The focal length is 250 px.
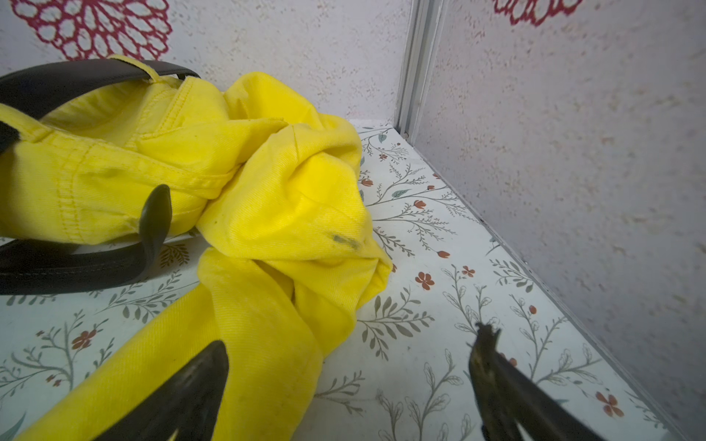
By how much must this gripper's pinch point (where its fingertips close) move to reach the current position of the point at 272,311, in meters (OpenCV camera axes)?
(-0.051, 0.007, 0.063)

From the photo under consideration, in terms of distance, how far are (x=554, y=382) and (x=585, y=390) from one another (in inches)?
0.77

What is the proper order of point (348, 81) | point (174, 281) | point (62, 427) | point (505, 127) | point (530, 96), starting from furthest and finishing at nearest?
point (348, 81) → point (505, 127) → point (530, 96) → point (174, 281) → point (62, 427)

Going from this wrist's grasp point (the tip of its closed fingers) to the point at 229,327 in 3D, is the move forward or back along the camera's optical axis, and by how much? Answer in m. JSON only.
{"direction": "forward", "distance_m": 0.050}

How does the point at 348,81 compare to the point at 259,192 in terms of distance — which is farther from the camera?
the point at 348,81

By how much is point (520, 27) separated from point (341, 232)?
0.972ft

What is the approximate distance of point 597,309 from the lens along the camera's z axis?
0.24 m

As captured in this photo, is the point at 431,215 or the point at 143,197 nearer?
the point at 143,197

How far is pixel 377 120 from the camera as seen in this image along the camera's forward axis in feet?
1.67

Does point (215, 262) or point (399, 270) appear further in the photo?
point (399, 270)

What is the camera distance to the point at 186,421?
0.08 meters

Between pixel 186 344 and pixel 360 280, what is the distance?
0.392 feet

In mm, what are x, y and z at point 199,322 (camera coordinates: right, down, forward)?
(-101, 67, 166)

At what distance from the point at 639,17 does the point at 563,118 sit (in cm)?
7.6

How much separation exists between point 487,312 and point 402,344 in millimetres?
80

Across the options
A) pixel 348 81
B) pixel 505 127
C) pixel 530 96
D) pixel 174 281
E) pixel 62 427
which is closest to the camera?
pixel 62 427

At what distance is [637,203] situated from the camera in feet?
0.66

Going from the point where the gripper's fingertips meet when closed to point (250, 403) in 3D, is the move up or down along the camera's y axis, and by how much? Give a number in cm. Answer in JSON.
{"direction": "down", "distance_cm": 4.2}

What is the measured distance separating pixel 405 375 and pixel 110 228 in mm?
237

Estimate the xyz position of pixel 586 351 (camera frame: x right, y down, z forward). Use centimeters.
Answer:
(18.1, 9.7, 18.8)

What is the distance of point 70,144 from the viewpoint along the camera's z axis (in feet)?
0.55

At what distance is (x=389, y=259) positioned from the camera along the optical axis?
22.4 cm

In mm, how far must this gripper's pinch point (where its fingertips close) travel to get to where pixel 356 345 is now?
97

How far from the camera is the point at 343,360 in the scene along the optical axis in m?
0.17

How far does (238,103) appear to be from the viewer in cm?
30.5

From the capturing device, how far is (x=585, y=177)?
233 millimetres

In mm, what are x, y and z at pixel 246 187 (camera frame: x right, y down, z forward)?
(-76, -19, 180)
